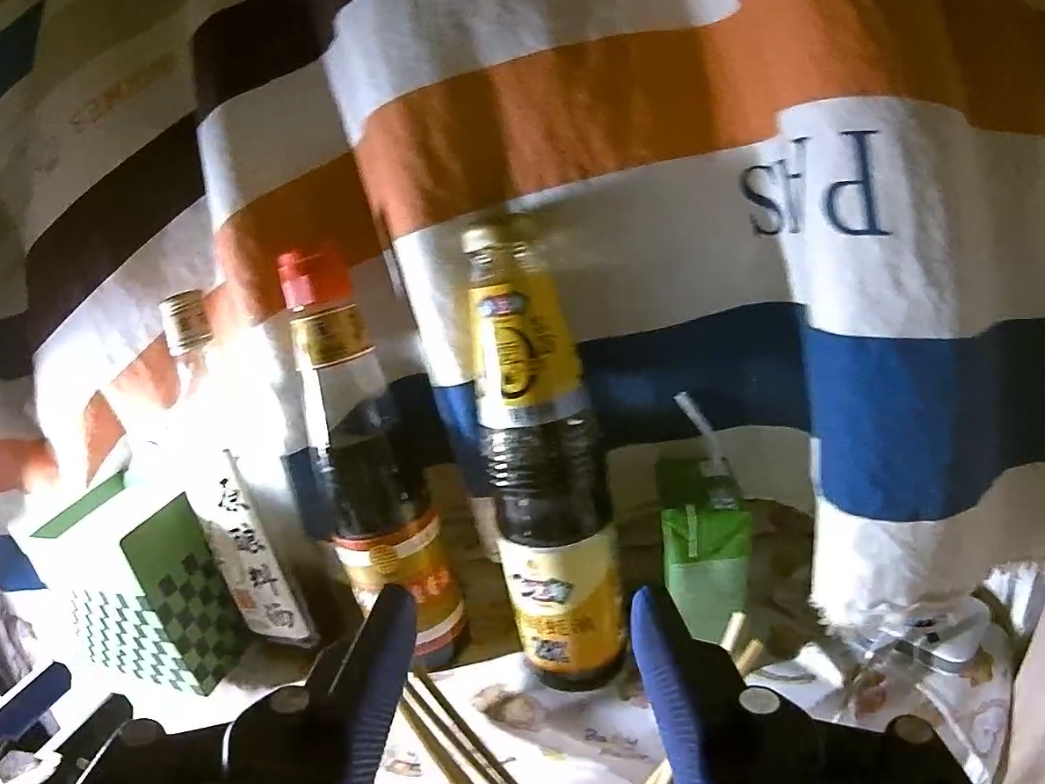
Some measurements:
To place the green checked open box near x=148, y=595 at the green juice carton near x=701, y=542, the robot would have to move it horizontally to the right in the image.
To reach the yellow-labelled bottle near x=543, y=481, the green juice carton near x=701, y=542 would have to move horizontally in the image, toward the left.
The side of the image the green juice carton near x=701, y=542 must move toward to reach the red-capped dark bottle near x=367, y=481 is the left.
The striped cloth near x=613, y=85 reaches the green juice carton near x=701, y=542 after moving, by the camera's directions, 4 centimeters right, 21 centimeters down and 4 centimeters forward.
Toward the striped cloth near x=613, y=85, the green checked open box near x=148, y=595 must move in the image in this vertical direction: up.
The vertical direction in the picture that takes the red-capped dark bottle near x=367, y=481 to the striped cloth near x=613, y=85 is up.
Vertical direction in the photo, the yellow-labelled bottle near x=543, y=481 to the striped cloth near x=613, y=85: up.
